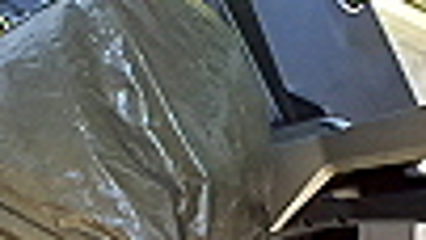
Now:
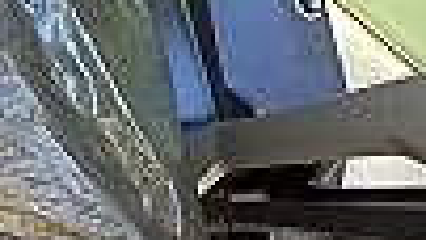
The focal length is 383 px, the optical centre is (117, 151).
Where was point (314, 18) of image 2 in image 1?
[358, 11]
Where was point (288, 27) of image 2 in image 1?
[335, 23]
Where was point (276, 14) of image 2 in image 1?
[320, 13]
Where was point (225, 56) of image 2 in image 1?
[281, 62]
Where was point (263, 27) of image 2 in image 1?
[311, 27]
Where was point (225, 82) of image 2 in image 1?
[284, 85]
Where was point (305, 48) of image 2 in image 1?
[355, 39]
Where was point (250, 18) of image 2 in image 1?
[298, 22]
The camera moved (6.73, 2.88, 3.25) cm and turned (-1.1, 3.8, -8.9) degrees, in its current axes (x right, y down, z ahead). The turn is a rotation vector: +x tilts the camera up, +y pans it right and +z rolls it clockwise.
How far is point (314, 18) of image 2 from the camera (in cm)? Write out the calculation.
Same point in image 1: (358, 11)
Lens distortion: small
Corrected for the turn = (358, 11) rotated by (1.1, -3.8, 8.9) degrees = (344, 44)
Disparity in x = 344 - 314 = 30 px
Pixels from centre = 344 - 117 = 227 px
Depth = (focal length * move right - pixels from centre * move ahead) / disparity = (383 * 6.73 - 227 * 3.25) / 30 = (2577.59 - 737.75) / 30 = 1839.84 / 30 = 61.3 cm
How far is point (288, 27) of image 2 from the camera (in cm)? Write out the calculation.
Same point in image 1: (335, 23)
Lens distortion: small
Corrected for the turn = (335, 23) rotated by (1.1, -3.8, 8.9) degrees = (321, 52)
Disparity in x = 321 - 288 = 33 px
Pixels from centre = 321 - 117 = 204 px
Depth = (focal length * move right - pixels from centre * move ahead) / disparity = (383 * 6.73 - 204 * 3.25) / 33 = (2577.59 - 663) / 33 = 1914.59 / 33 = 58.0 cm
